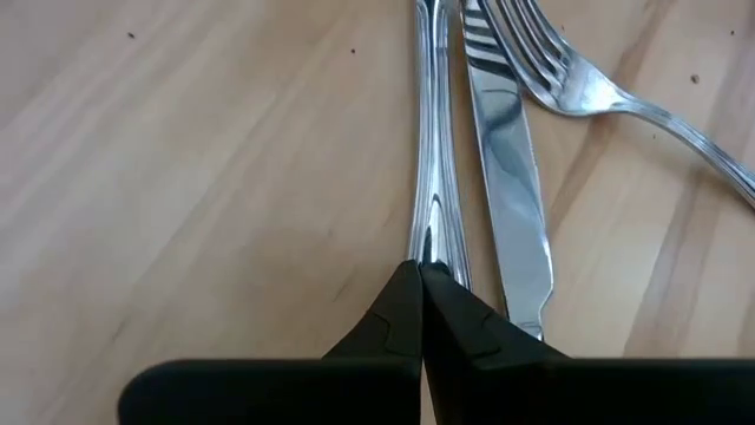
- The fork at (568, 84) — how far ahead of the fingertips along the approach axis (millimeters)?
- 37 mm
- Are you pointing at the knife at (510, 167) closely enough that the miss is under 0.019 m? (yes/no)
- no
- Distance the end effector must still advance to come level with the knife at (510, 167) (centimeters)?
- 2.2 cm
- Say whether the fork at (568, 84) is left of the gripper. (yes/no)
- no
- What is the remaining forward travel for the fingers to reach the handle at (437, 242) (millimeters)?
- 6 mm
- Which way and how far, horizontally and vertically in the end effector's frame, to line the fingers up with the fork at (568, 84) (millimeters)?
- right: 52 mm and up: 53 mm
